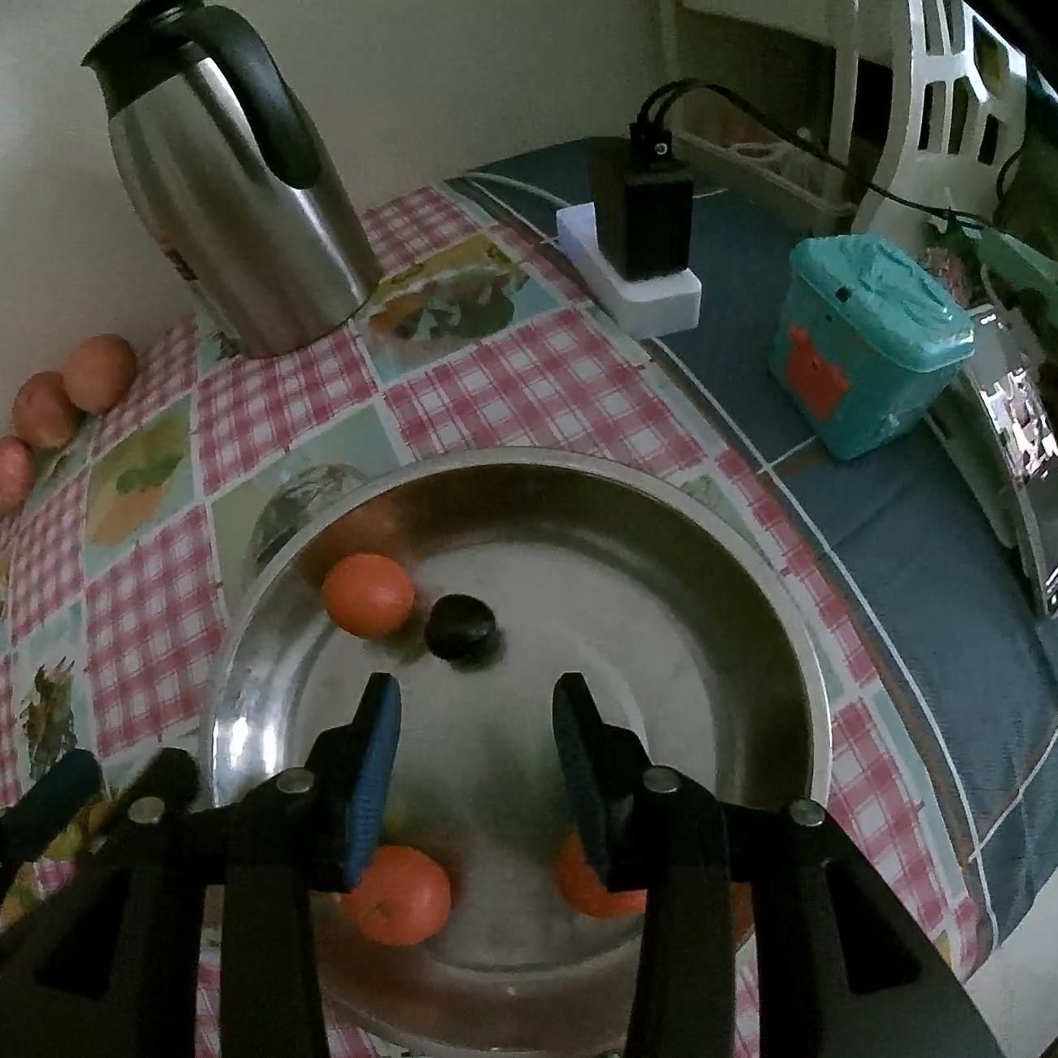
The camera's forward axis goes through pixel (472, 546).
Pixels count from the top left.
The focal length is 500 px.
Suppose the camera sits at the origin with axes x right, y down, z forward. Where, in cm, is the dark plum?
(-0.3, 2.5, 17.7)
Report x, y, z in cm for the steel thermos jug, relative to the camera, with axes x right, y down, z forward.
(-13.1, -20.6, 18.9)
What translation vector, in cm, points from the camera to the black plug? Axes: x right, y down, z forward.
(8.0, -15.2, 19.8)
